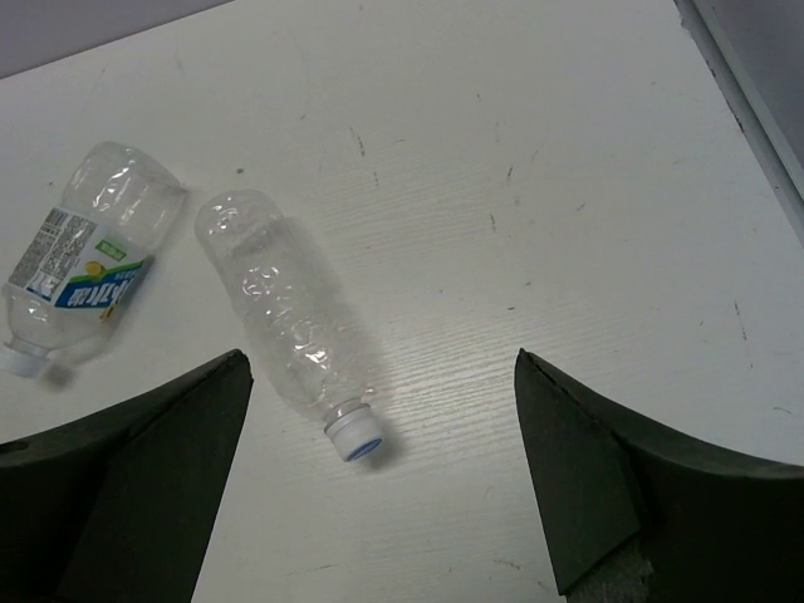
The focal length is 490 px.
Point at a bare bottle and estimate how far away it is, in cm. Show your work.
Position in the image: (289, 314)
Edges: (251, 346), (345, 298)
Apparent size = sqrt((345 - 251)**2 + (346 - 298)**2) = 106 px
Physical size ~ 8.0 cm
Distance from the camera = focal length * physical size / apparent size = 490 * 8.0 / 106 = 37.0 cm
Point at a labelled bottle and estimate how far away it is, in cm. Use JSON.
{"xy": [88, 258], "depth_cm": 36.8}
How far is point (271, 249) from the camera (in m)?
0.371
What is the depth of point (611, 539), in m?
0.082
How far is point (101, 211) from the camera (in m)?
0.374
